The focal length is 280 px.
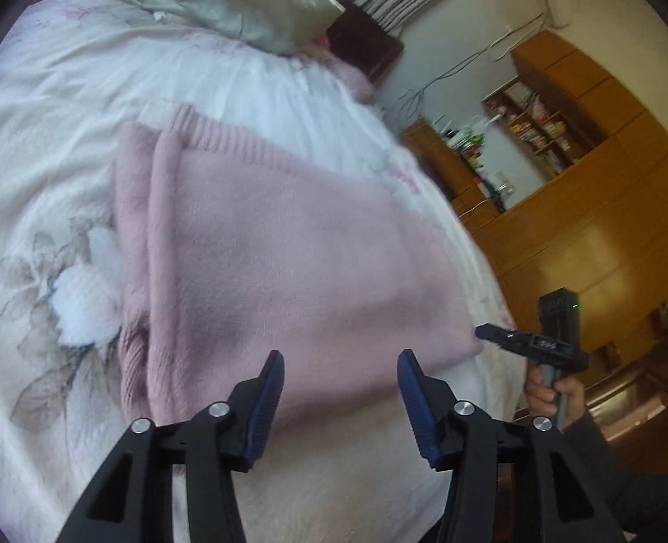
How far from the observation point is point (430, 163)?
216.4cm

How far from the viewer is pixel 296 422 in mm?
149

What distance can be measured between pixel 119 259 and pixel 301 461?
163 mm

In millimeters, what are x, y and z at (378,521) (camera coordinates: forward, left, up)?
(150, -34, -195)

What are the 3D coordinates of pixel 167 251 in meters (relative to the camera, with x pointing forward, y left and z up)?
(0.135, 0.093, 0.012)

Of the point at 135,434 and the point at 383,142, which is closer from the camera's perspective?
the point at 135,434

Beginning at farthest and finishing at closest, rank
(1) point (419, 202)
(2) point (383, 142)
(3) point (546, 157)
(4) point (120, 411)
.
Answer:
(3) point (546, 157) > (2) point (383, 142) > (1) point (419, 202) > (4) point (120, 411)

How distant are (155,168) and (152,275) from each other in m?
0.083

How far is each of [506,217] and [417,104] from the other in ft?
4.177

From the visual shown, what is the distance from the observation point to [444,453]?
59 millimetres

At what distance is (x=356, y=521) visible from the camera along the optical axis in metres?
0.138

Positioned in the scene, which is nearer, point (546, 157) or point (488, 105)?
point (546, 157)

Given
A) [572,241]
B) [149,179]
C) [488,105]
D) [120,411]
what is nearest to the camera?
[120,411]

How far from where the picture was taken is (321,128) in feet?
1.442

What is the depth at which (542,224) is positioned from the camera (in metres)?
1.470

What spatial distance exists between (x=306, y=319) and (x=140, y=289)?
108 millimetres

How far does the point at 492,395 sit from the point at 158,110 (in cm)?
64.7

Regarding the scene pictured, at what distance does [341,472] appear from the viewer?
0.504ft

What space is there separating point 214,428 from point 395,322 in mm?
211

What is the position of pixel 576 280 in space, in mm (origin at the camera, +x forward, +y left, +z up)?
(1269, -1543, -35)

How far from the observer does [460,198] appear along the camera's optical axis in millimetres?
1938

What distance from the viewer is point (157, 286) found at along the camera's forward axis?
0.124m

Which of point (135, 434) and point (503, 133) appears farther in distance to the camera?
point (503, 133)
